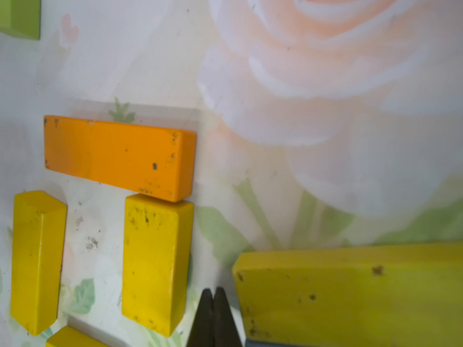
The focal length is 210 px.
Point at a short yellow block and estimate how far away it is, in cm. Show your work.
Position in the image: (40, 212)
Opposite edges: (34, 335), (41, 190)
Size in the image = sqrt((41 - 34)^2 + (335 - 190)^2) = 145 px
Real size: about 9.4 cm
Depth = focal length * real size / size in the image = 210 * 9.4 / 145 = 13.6 cm
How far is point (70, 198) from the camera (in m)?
0.135
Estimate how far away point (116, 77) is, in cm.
10.9
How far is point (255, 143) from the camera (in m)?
0.087
